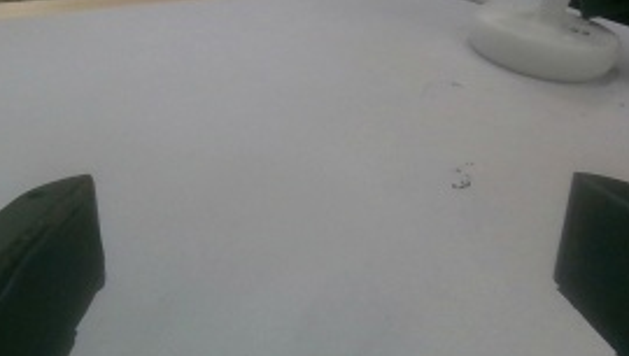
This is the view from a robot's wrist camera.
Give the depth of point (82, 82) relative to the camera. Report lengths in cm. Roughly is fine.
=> approx. 30 cm
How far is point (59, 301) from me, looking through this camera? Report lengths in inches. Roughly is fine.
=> approx. 3 in
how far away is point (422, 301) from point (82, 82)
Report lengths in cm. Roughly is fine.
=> approx. 23 cm
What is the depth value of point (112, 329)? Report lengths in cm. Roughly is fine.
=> approx. 17 cm
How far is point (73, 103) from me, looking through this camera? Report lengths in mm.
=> approx. 277 mm
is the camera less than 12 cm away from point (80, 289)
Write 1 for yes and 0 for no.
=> 1
